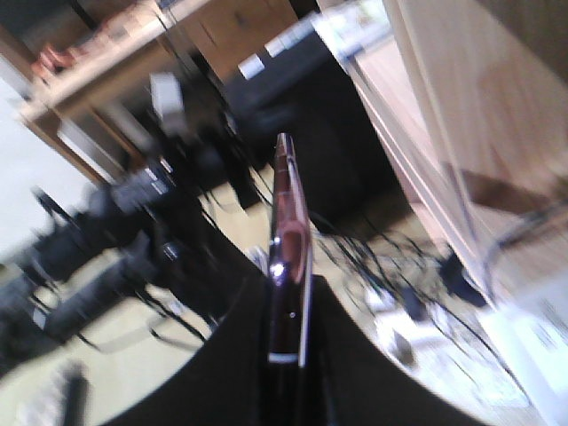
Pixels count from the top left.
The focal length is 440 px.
[request] Work out which of point (398, 369) and point (530, 390) is closer to the camera.
[reply] point (398, 369)
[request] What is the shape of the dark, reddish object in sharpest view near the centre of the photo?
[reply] It is long and slender, narrowing towards its upper end.
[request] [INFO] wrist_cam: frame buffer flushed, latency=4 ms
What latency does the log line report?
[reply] The log line reports a latency of 4 ms.
[request] Please report the distance between the lens and the spot seen at (291, 240). Roughly is fine.
[reply] approximately 10 cm
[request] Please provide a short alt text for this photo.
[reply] A tilted indoor view from a gripper camera shows a dark object in front of blurred equipment, cables and wooden furniture.
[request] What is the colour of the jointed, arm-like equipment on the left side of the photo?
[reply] Black
